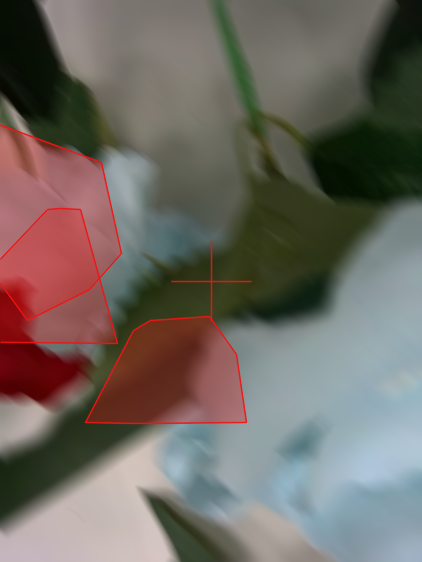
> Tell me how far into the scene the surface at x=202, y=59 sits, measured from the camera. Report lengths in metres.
0.141
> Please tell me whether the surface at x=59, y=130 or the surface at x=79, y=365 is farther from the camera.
surface at x=59, y=130
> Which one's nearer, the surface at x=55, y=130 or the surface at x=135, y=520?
surface at x=55, y=130
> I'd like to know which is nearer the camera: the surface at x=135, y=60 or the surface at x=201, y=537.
surface at x=135, y=60
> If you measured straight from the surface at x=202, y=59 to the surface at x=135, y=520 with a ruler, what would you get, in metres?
0.247
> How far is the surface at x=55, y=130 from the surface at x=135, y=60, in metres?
0.049
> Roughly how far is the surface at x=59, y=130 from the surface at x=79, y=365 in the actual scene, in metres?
0.110
